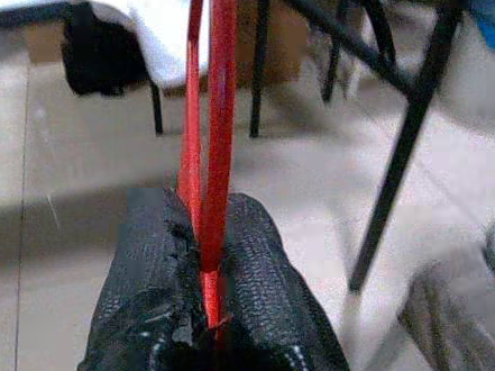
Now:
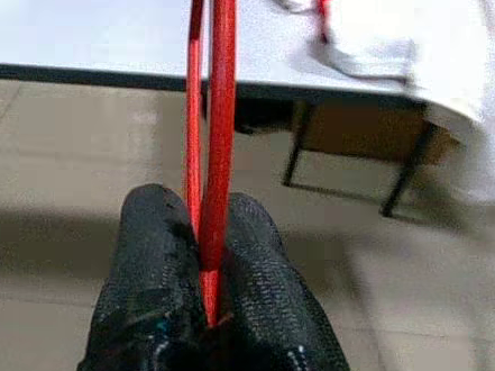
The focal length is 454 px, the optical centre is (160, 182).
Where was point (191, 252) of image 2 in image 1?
on the gripper
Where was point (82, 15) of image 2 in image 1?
out of view
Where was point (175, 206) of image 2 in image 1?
on the gripper
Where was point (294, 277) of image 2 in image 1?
on the gripper
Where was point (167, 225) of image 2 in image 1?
on the gripper
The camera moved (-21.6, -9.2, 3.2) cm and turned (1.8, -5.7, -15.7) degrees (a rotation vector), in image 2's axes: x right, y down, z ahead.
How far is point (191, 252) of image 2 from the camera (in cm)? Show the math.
In image 1: it moves with the camera, so can't triangulate
Depth by eye ≈ 6.9 cm
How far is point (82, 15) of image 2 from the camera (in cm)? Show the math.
In image 1: out of view, so can't triangulate
Depth by eye ≈ 52.5 cm
